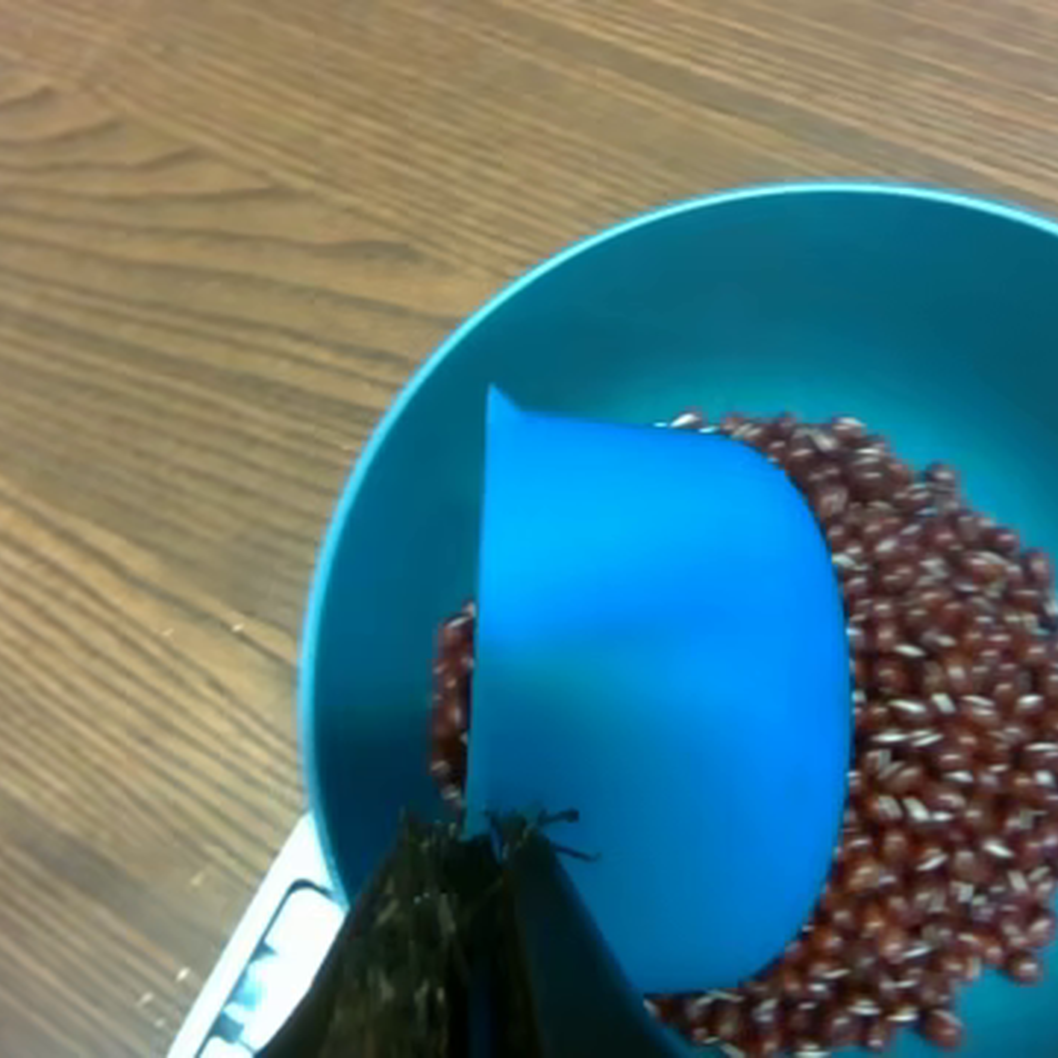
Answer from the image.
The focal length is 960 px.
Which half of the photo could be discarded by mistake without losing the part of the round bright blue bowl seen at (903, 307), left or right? left
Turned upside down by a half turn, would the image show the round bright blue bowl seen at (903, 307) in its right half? no
